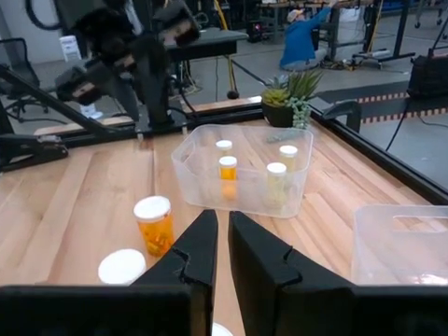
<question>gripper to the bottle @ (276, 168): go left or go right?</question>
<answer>Right</answer>
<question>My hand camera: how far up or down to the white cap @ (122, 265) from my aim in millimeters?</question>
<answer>Down 130mm</answer>
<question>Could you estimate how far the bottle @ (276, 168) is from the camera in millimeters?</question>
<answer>About 415mm</answer>
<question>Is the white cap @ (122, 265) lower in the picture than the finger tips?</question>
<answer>Yes</answer>
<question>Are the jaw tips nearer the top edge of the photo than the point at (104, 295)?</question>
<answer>Yes</answer>
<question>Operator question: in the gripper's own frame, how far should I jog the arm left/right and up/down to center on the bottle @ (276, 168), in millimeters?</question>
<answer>Right 99mm and down 88mm</answer>
